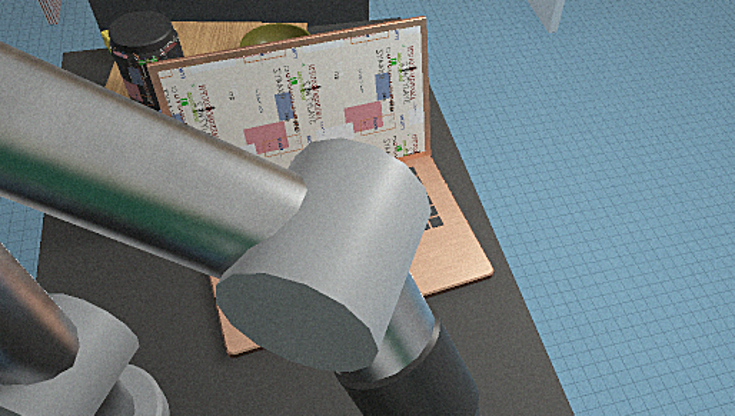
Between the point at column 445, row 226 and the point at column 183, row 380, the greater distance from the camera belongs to the point at column 445, row 226.
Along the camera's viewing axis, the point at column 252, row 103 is 0.774 m out.
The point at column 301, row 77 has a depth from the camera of 0.774 m.
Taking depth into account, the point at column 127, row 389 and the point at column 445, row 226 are 0.407 m apart.
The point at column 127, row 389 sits 0.655 m from the camera.
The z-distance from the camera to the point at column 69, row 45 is 2.547 m.
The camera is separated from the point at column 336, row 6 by 1.469 m.
